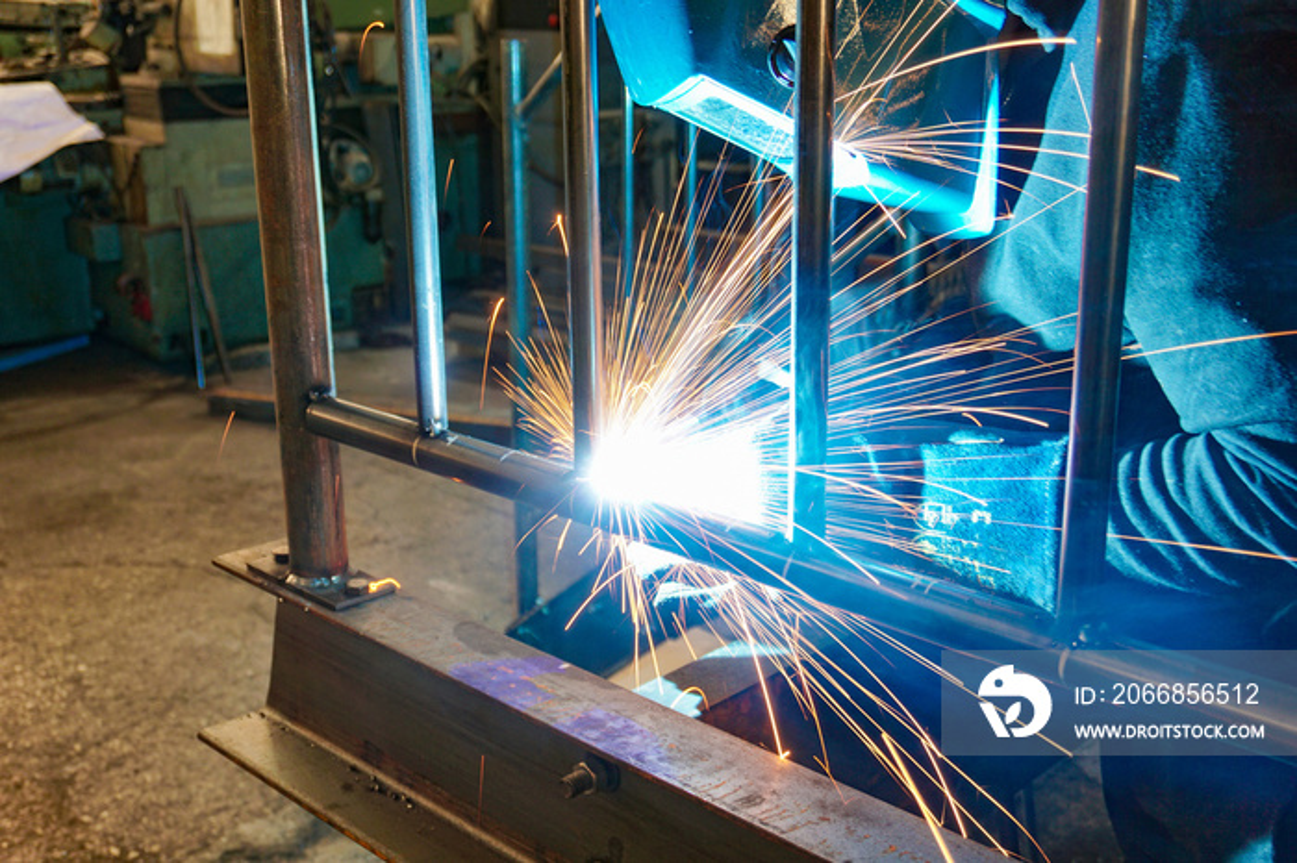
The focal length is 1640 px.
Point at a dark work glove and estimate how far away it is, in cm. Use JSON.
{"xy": [968, 502], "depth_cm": 110.4}
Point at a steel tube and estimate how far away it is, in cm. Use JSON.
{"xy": [686, 532], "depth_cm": 90.3}
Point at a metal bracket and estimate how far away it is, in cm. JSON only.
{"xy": [321, 586], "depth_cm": 109.6}
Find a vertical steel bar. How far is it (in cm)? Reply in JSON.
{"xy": [517, 284], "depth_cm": 180.1}
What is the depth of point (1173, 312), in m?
0.975
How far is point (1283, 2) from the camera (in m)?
0.899
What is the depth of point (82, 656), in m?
1.933
